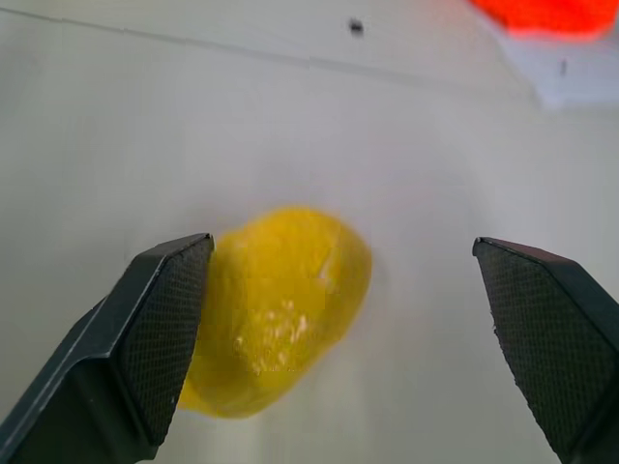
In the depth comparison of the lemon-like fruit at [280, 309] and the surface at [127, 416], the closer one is the surface at [127, 416].
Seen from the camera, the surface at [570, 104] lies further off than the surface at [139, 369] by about 24cm.
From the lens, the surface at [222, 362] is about 9cm away.
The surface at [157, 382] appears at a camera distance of 7cm.
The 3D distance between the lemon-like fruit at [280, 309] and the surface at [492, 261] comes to 5cm.
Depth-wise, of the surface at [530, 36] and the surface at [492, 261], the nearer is the surface at [492, 261].
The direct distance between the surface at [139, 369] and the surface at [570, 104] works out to 36cm.
